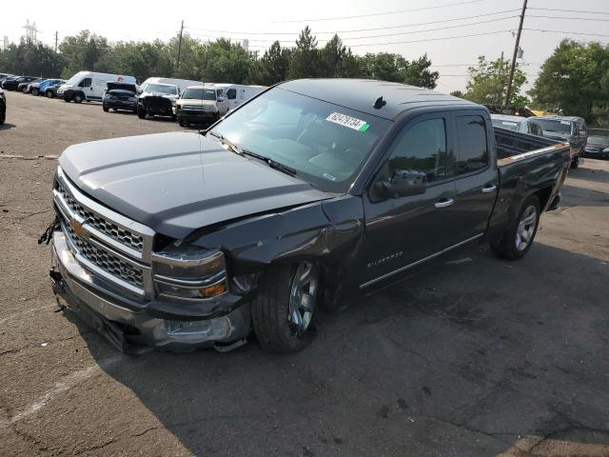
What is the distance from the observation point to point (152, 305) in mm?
2812

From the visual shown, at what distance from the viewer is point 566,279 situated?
6062 mm

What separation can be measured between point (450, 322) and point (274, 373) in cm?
189

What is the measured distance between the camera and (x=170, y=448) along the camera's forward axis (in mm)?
2668

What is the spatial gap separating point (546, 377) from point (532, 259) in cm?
317

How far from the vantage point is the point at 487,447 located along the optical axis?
298cm

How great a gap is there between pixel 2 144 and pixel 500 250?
1021cm

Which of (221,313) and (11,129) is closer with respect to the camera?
(221,313)

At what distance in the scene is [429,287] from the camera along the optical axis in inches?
207

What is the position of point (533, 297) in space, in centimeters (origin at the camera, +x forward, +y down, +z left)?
(539, 72, -240)

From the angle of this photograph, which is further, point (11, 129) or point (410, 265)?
point (11, 129)

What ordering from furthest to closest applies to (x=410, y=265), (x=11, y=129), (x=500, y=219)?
(x=11, y=129), (x=500, y=219), (x=410, y=265)

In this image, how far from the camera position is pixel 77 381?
3.10 m

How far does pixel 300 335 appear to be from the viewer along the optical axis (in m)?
3.63

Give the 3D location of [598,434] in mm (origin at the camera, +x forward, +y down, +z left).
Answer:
(3227, 1294, -1844)

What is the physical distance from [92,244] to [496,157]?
398 cm

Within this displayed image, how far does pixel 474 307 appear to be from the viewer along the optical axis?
4.95 m

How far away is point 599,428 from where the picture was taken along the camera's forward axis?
10.8 feet

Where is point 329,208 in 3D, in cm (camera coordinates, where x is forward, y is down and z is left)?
(340, -13, -17)

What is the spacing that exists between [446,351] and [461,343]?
9.5 inches

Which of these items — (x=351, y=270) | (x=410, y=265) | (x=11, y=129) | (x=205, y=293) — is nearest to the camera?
(x=205, y=293)

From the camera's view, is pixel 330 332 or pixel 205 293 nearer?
pixel 205 293

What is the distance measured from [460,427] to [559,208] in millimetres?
8817
